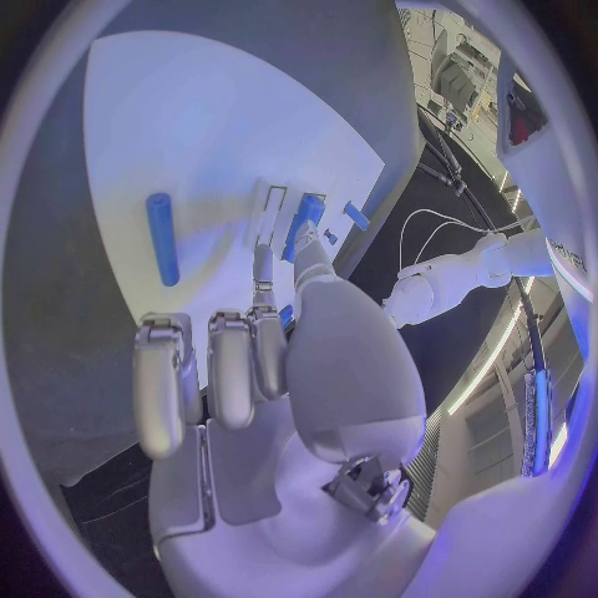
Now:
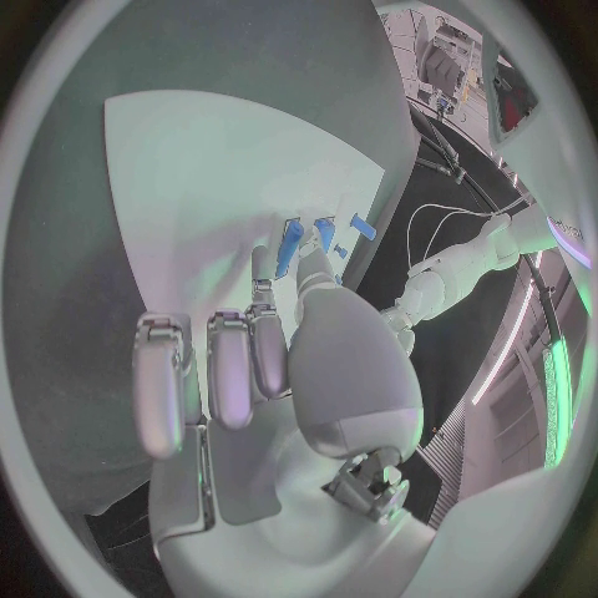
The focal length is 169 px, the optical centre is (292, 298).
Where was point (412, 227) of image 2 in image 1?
[407, 229]
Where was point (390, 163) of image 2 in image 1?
[391, 159]
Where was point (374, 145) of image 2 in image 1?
[377, 135]
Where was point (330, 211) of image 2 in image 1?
[322, 189]
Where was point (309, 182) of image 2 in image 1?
[304, 155]
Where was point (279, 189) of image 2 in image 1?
[270, 155]
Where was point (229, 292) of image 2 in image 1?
[208, 257]
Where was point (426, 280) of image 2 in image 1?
[415, 285]
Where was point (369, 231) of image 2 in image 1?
[363, 222]
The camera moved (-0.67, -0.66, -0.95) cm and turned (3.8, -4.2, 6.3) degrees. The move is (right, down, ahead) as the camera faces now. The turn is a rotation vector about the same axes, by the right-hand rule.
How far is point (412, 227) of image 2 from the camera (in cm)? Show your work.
In image 1: (407, 229)
Lens distortion: too large to triangulate
Estimated depth ~ 58.5 cm
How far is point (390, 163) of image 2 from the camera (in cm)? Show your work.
In image 1: (391, 159)
Lens distortion: too large to triangulate
Estimated depth ~ 28.8 cm
